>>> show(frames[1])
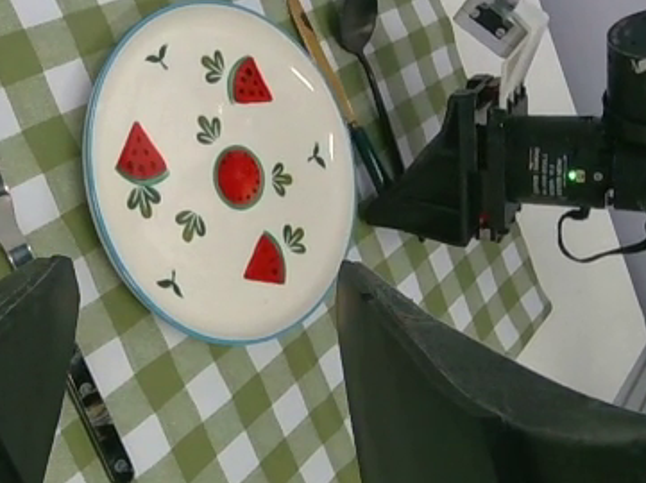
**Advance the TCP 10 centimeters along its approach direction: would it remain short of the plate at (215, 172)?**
yes

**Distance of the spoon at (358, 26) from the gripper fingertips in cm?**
41.3

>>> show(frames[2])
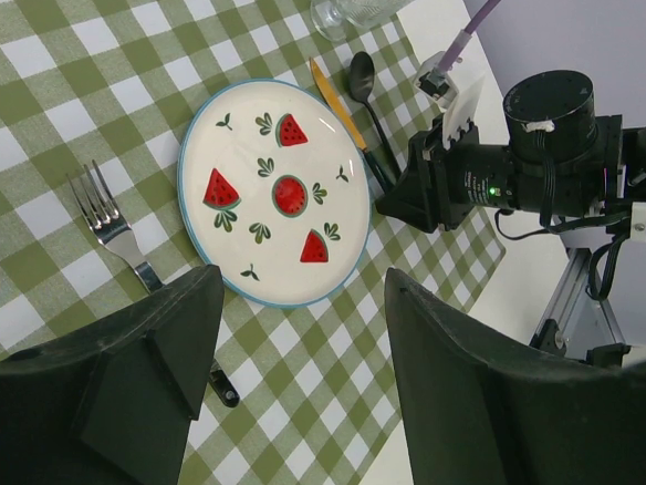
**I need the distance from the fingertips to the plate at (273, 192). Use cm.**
25.1

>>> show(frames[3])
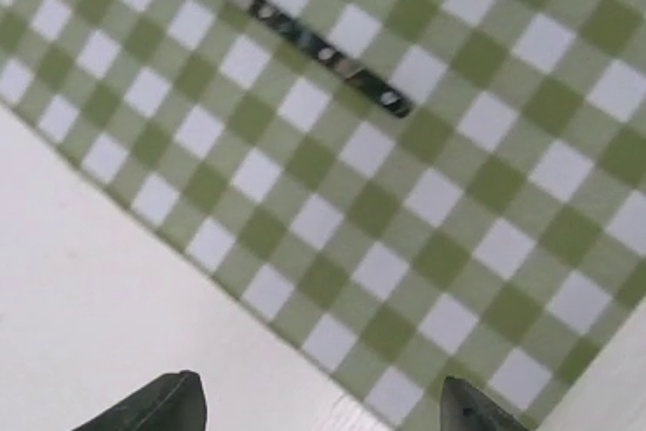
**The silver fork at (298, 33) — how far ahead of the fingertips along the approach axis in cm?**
29.0

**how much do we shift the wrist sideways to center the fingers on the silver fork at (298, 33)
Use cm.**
left: 2.3

